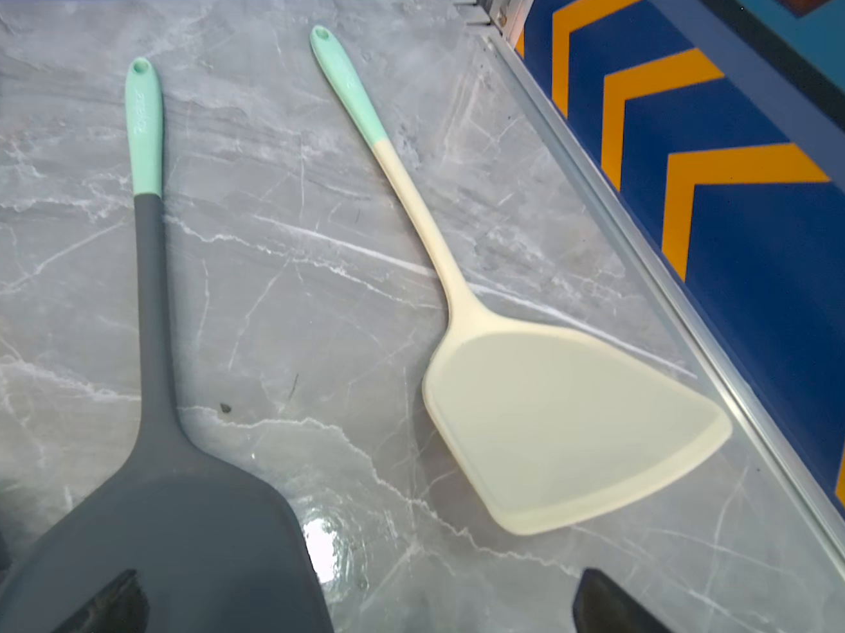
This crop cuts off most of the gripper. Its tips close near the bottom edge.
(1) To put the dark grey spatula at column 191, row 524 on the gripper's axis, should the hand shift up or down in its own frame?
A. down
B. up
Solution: A
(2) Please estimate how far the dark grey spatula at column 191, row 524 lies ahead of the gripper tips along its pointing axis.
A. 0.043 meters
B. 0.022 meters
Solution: A
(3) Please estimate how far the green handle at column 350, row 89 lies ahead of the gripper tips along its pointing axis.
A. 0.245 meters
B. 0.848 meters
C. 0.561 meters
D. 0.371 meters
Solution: A
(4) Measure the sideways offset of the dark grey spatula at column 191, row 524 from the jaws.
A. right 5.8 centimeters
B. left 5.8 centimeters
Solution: B
